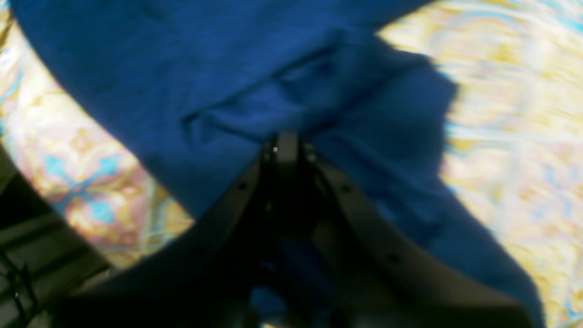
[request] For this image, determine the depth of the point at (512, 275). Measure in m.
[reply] Close to 0.197m.
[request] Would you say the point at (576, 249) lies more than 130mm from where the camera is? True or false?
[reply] true
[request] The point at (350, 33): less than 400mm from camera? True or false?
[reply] true
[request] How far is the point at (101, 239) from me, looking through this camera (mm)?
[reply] Around 174mm.
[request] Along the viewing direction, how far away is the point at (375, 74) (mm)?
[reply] The point at (375, 74) sits about 160mm away.
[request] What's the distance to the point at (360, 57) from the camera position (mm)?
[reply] 154mm from the camera.
